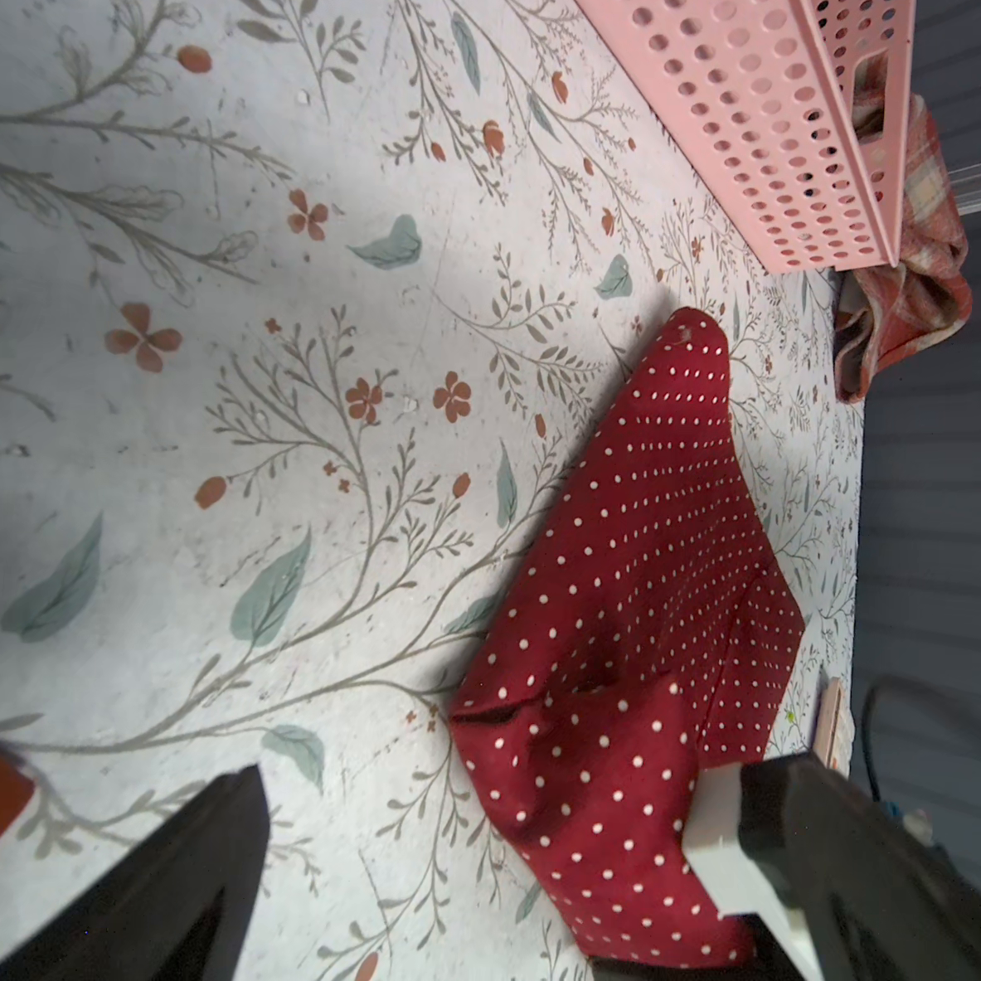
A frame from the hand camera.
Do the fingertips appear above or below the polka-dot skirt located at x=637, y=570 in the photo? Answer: below
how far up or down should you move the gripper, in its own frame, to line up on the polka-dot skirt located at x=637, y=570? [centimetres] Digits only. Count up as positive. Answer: -6.6
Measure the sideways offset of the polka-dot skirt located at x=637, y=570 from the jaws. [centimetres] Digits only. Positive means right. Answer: 5.6
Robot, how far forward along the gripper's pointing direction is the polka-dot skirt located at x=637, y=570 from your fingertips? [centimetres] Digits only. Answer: 15.5
